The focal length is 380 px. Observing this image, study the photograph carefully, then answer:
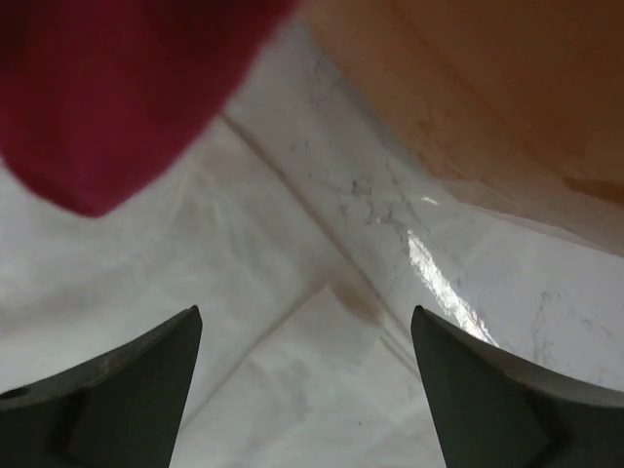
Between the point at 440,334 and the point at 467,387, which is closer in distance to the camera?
the point at 467,387

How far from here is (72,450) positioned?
0.232 feet

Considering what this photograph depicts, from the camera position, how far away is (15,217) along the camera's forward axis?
0.562 feet

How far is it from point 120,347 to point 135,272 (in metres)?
0.096

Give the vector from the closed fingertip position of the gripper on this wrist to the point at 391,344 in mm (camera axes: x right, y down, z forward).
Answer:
(41, 32, 35)

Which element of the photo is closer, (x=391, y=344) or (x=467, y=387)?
(x=467, y=387)

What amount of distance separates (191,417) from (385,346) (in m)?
0.101

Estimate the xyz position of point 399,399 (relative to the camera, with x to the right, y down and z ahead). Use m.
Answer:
(0.044, 0.082, 0.188)

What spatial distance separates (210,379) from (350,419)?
0.072 m

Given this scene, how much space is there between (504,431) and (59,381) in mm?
89

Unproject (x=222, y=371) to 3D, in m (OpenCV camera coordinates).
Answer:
(-0.042, 0.066, 0.183)

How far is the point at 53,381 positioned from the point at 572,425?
0.285ft

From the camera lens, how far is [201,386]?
0.184m

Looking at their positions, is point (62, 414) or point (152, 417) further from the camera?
point (152, 417)

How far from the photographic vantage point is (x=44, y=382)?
63 millimetres

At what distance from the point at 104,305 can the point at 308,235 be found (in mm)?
100

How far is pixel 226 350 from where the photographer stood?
7.16 inches

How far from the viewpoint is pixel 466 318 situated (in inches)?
3.99

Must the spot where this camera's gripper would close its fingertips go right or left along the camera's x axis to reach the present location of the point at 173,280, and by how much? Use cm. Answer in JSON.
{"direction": "left", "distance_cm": 6.2}

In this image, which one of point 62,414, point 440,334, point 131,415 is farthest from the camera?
point 440,334

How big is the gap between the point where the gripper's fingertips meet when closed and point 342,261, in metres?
0.034

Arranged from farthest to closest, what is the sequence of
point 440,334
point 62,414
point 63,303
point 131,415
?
point 63,303
point 440,334
point 131,415
point 62,414

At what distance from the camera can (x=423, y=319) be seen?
13.8 cm

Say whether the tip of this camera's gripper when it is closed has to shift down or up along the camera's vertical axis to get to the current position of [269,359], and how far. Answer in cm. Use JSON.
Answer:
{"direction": "down", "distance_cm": 3.9}

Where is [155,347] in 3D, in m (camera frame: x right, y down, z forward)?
(-0.043, 0.032, 0.107)

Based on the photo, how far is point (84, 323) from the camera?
0.176 m

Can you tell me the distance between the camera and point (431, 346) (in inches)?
5.09
